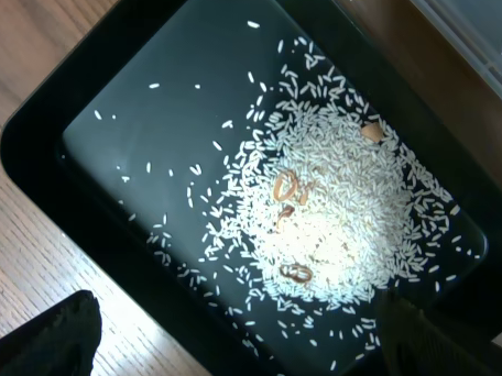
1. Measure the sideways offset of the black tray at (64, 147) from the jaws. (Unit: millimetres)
For the black tray at (64, 147): 109 mm left.
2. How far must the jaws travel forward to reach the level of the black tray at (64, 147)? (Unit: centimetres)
About 14.4 cm.
